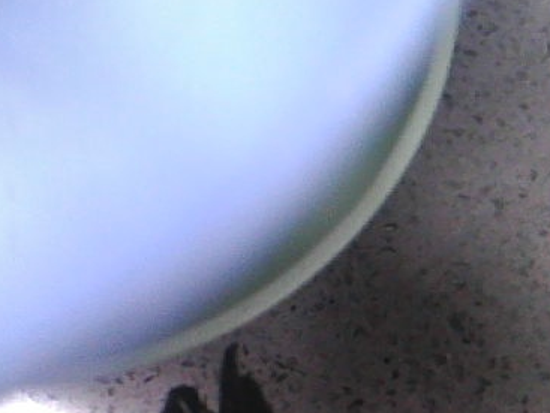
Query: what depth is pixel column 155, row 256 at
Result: 10.6 cm
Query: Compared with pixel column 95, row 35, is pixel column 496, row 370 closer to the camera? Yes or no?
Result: no
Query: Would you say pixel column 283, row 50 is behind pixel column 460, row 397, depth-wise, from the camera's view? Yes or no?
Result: no
